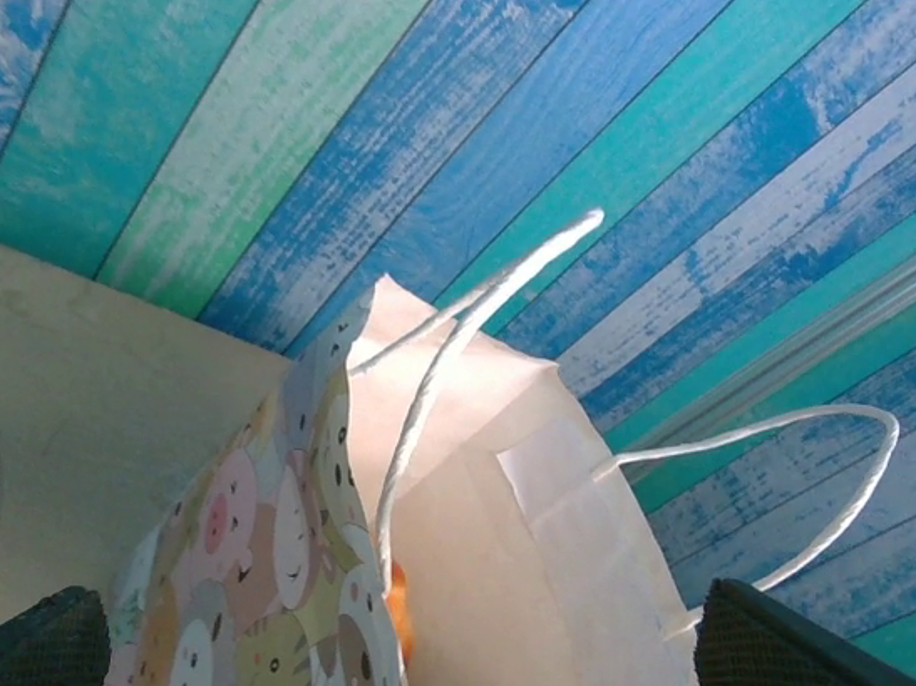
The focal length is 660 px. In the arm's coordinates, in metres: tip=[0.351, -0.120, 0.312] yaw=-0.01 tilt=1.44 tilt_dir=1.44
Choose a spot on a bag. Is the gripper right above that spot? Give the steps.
Bag: pixel (530, 576)
Going straight down, the gripper lands: below the picture
Error right in the picture ≈ 0.152 m
Error up in the picture ≈ 0.133 m
Picture right, in the arm's axes = (cos(yaw), sin(yaw)) = (cos(-0.01), sin(-0.01)) = (1.000, -0.010)
Picture up, in the arm's axes = (-sin(yaw), cos(yaw)) = (0.010, 1.000)
Move = error right · picture right + error up · picture up = 0.152 · (1.000, -0.010) + 0.133 · (0.010, 1.000) = (0.153, 0.131) m
New position = tip + move = (0.351, -0.120) + (0.153, 0.131) = (0.504, 0.011) m
Distance to move = √(0.153² + 0.131²) = 0.201 m
Lined up (within 0.02 m)? 0.201 ≥ 0.02, so no
